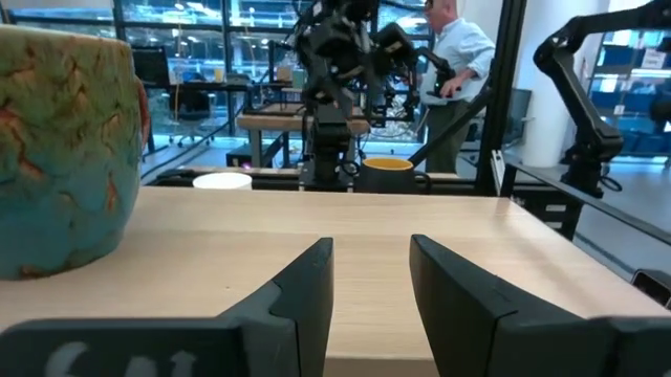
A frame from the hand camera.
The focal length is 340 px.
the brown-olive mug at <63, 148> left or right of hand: left
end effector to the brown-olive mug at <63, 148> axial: 5cm
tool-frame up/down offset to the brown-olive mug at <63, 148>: up: 2cm
